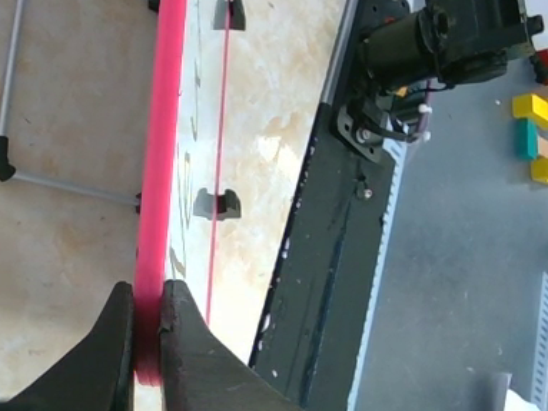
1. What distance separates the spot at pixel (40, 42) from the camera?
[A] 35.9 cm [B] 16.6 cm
[A] 35.9 cm
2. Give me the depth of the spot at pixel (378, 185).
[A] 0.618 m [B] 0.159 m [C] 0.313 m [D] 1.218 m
[A] 0.618 m
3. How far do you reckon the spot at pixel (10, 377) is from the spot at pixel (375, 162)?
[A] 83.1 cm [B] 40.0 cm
[B] 40.0 cm
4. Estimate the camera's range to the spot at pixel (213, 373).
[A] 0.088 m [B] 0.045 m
[A] 0.088 m
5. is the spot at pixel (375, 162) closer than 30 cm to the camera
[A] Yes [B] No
[B] No
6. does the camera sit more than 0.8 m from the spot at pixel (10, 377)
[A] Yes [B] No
[B] No
